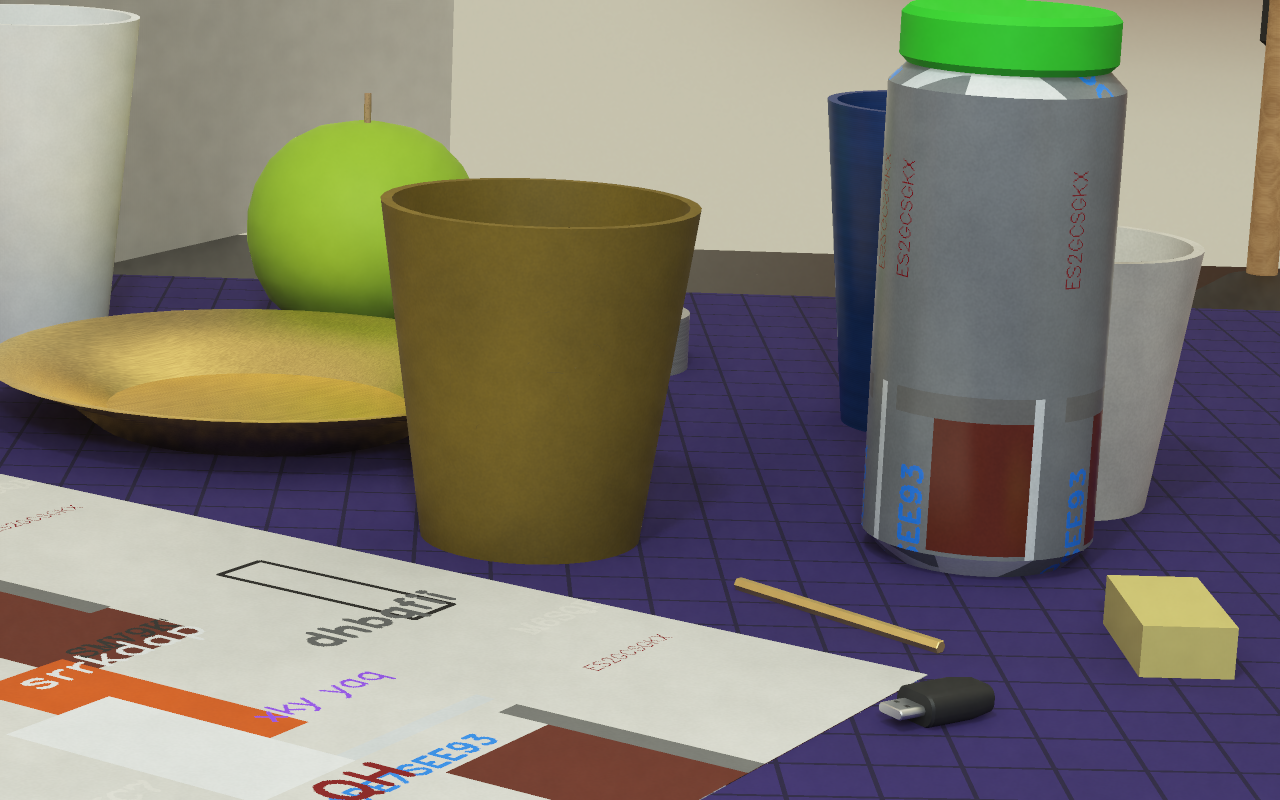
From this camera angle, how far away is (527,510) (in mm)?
778

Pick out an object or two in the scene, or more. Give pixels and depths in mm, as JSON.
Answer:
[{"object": "cup", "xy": [535, 358], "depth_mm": 764}]

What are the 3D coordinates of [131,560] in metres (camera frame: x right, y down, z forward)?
(-0.131, 0.041, 0.771)

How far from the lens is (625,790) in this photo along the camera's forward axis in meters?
0.619

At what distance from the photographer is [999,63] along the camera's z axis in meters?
0.758

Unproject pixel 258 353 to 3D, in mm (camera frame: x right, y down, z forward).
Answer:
(-126, -15, 986)

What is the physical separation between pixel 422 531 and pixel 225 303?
0.331 metres

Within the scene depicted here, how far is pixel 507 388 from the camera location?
76.7 cm

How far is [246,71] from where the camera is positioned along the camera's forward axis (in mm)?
5322

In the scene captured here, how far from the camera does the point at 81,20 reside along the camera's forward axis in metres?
1.047

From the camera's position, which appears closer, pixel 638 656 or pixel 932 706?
pixel 932 706

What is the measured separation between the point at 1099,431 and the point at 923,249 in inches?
2.83

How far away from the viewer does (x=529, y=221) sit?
2.729ft

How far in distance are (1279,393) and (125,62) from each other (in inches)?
16.14

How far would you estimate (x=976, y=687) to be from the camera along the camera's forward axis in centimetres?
67.3

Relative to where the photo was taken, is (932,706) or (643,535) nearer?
(932,706)

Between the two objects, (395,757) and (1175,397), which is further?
(1175,397)

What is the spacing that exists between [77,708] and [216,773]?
52 millimetres
